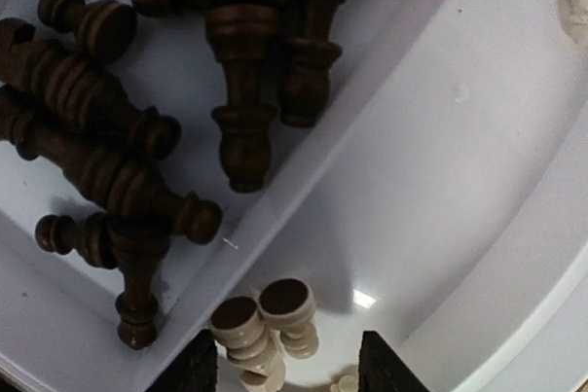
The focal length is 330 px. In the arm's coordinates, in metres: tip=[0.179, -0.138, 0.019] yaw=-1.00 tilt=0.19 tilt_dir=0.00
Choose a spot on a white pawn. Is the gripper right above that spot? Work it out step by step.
White pawn: pixel (286, 303)
Going straight down, the gripper lands at: (288, 347)
Error right in the image: about -0.001 m
Error up in the image: about 0.020 m
Image right, in the arm's axes = (cos(yaw), sin(yaw)) = (cos(-1.00), sin(-1.00)) = (0.540, -0.841)
Image up, in the arm's axes = (-sin(yaw), cos(yaw)) = (0.841, 0.540)
Move = error right * image right + error up * image up = -0.001 * (0.540, -0.841) + 0.020 * (0.841, 0.540) = (0.016, 0.012) m
New position = tip + move = (0.179, -0.138) + (0.016, 0.012) = (0.195, -0.126) m
Length of the move = sqrt(0.016^2 + 0.012^2) = 0.02000 m
Lined up (within 0.02 m)? 0.02000 >= 0.02, so no
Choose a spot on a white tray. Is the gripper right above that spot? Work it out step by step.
White tray: pixel (41, 316)
Going straight down, the gripper lands at: (288, 347)
Error right in the image: about -0.079 m
Error up in the image: about 0.012 m
Image right, in the arm's axes = (cos(yaw), sin(yaw)) = (cos(-1.00), sin(-1.00)) = (0.540, -0.841)
Image up, in the arm's axes = (-sin(yaw), cos(yaw)) = (0.841, 0.540)
Move = error right * image right + error up * image up = -0.079 * (0.540, -0.841) + 0.012 * (0.841, 0.540) = (-0.033, 0.073) m
New position = tip + move = (0.179, -0.138) + (-0.033, 0.073) = (0.146, -0.065) m
Length of the move = sqrt((-0.033)^2 + 0.073^2) = 0.080 m
Lined up (within 0.02 m)? 0.080 >= 0.02, so no
